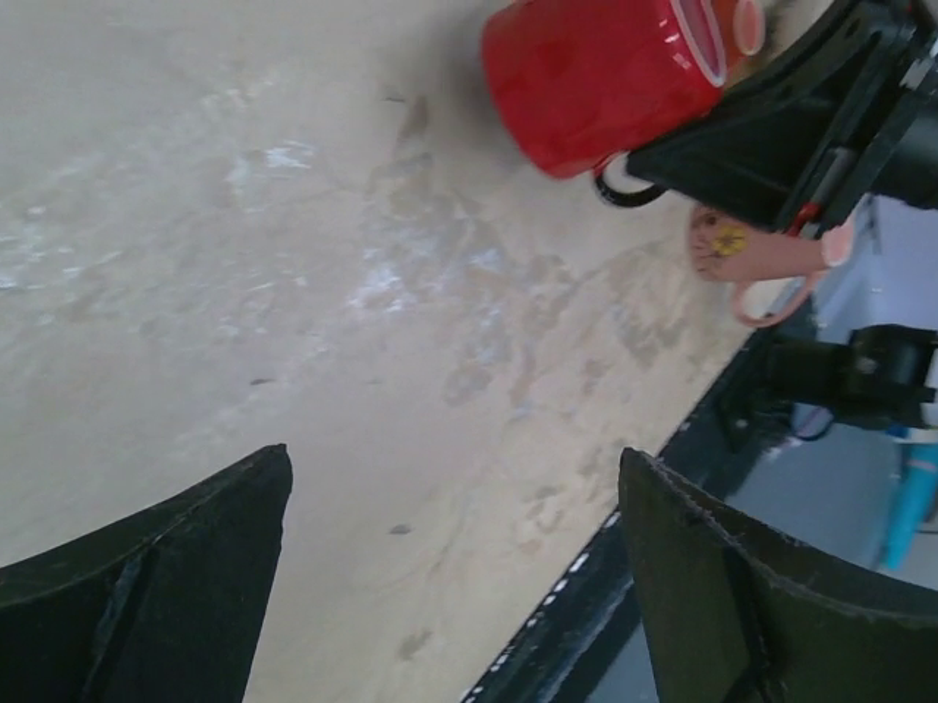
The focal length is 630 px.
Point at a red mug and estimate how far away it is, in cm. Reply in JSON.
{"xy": [604, 69], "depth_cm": 26.3}
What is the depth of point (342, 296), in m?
0.32
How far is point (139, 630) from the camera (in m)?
0.08
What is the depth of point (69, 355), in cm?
24.4
